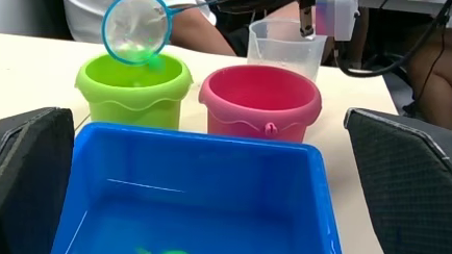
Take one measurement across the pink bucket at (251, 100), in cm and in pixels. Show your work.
True size ≈ 10.8 cm
Endpoints: (199, 95), (321, 108)
Apparent size = √((321 − 199)² + (108 − 95)²) = 123 px
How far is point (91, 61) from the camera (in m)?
0.412
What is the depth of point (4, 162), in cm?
6.5
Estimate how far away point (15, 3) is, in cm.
92.3
